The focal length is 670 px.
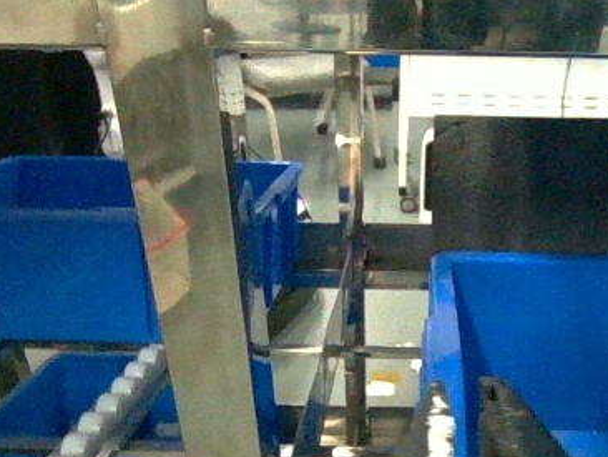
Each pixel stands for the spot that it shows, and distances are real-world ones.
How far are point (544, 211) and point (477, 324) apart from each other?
0.355 feet

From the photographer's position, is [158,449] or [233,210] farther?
[158,449]

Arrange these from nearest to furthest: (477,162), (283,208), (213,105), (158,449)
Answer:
(213,105) < (477,162) < (158,449) < (283,208)

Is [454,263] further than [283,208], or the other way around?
[283,208]

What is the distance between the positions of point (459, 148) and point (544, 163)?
0.224 feet

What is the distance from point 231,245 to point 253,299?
0.153 feet

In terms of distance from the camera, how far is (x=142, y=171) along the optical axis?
264mm

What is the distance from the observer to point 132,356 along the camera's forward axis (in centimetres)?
117.4

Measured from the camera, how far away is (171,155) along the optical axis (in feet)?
0.83

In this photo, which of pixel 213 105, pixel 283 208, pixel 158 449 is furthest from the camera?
pixel 283 208

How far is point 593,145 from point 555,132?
0.03m

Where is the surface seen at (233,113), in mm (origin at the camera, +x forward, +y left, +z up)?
(282, 28, 46)

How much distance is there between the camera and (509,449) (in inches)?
3.22

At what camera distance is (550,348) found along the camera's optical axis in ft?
1.78

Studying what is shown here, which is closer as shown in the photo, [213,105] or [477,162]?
[213,105]

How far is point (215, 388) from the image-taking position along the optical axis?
30.5cm

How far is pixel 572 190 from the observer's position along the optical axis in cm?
51.9

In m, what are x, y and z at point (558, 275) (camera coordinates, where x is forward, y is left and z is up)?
(0.523, -0.205, -0.037)

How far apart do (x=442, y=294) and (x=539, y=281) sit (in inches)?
4.10

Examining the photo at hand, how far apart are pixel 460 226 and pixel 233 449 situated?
29.3 centimetres

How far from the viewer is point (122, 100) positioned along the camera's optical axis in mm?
259

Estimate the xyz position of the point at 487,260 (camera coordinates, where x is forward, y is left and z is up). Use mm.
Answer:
(530, -147, -25)

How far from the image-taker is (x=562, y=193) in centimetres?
52.2
